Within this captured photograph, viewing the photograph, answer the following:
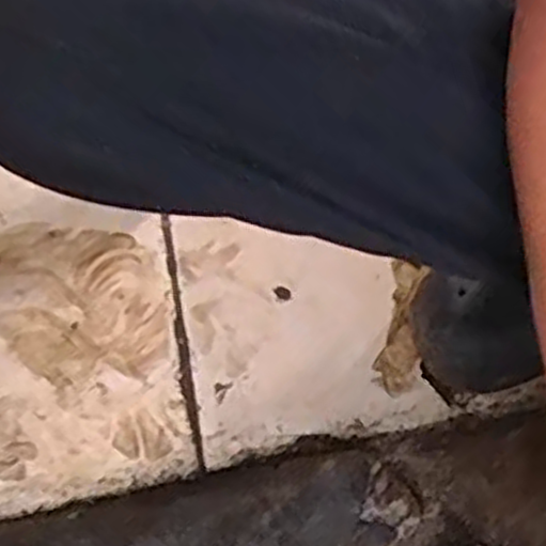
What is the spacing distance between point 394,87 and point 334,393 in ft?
0.925

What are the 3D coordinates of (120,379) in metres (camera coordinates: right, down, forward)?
(-0.118, 0.085, 0.667)

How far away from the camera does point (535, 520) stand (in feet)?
1.936

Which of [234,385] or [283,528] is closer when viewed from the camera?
[283,528]

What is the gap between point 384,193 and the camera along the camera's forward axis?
0.451m

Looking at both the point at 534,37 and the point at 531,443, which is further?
the point at 531,443

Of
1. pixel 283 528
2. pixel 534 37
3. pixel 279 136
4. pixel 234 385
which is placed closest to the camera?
pixel 534 37

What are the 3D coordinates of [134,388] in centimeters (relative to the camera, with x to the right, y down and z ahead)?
(-10.7, 9.1, 66.2)

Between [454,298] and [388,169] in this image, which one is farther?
[454,298]

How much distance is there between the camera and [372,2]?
41.4 cm

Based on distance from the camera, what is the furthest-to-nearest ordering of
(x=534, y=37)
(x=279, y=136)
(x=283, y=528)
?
1. (x=283, y=528)
2. (x=279, y=136)
3. (x=534, y=37)

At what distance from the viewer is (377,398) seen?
2.097ft

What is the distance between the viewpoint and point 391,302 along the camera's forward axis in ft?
2.213

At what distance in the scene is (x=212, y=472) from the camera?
0.626 metres

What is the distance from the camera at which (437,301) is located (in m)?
0.620

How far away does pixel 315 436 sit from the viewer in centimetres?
63.2

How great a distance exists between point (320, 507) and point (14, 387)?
260mm

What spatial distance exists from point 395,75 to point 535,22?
0.319 ft

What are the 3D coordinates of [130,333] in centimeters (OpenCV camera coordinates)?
(-11.3, 5.0, 68.7)

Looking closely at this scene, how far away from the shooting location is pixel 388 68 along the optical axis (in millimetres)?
430

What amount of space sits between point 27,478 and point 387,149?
1.250 ft

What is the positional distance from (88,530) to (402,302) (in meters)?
0.294

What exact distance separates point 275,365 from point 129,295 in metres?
0.135
